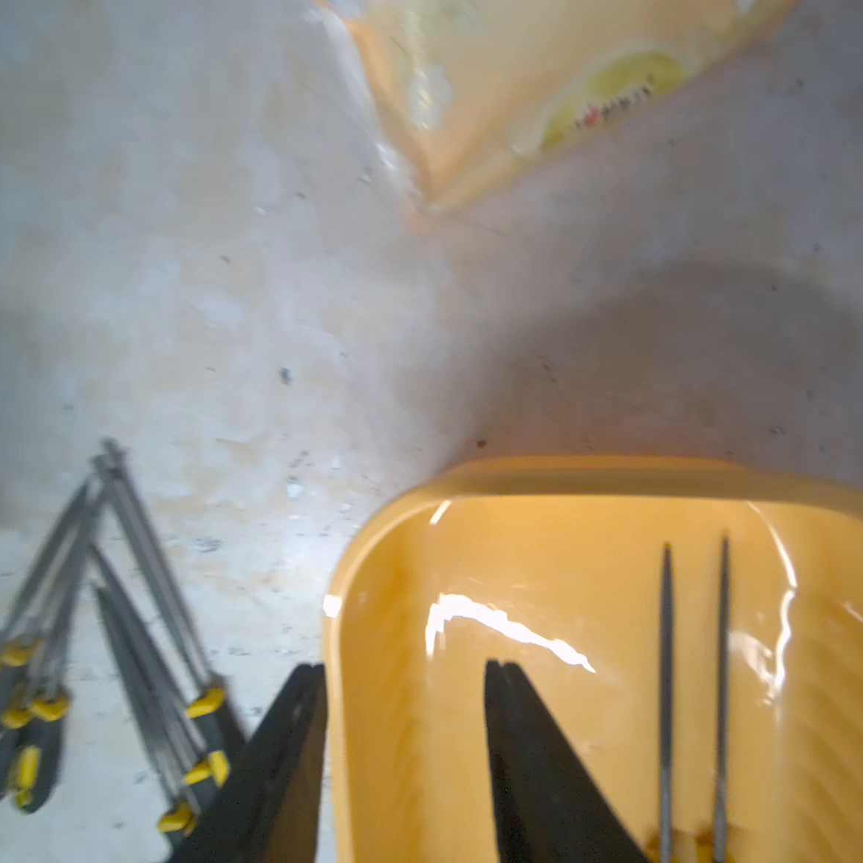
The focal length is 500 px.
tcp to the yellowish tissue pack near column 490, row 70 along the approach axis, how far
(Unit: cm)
The yellowish tissue pack near column 490, row 70: 10.0 centimetres.
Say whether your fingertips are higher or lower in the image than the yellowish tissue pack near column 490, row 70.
The fingertips are lower in the image.
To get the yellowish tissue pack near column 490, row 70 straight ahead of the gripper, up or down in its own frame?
Go up.
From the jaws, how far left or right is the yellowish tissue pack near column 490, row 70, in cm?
Approximately 2.7 centimetres right.
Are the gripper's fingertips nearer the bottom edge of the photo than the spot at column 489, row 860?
No.
